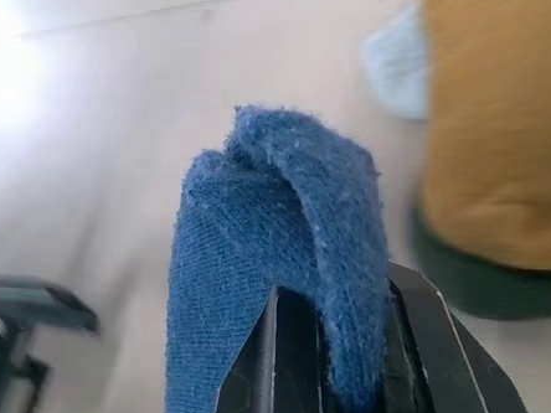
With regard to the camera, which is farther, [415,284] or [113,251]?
[113,251]

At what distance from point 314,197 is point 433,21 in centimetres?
17.1

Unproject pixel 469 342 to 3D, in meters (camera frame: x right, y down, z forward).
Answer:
(0.027, 0.019, 0.065)

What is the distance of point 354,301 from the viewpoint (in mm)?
63

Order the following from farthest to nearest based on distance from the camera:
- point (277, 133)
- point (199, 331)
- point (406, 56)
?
point (406, 56), point (199, 331), point (277, 133)

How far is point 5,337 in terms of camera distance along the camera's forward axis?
0.685ft

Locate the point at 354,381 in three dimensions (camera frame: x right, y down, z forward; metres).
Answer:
(0.010, 0.022, 0.060)

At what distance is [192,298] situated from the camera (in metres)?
0.11

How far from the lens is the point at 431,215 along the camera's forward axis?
0.18m

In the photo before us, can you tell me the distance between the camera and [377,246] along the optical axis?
71 millimetres

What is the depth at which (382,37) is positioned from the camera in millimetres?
243

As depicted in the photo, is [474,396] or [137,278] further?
[137,278]

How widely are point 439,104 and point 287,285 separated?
136mm

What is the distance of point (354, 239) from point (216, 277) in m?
0.04

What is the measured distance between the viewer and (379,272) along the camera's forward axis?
6.8 cm

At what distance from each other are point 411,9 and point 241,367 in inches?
8.88

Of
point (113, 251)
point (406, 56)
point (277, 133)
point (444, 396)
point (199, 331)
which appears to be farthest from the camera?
point (113, 251)

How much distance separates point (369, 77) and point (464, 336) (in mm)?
191

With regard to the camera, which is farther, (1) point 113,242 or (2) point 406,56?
(1) point 113,242

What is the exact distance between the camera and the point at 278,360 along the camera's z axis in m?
0.06

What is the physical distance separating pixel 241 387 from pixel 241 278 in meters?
0.04

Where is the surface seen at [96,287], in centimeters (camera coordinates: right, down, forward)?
(-10.4, 4.7, 28.7)

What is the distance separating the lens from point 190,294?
11.2 centimetres
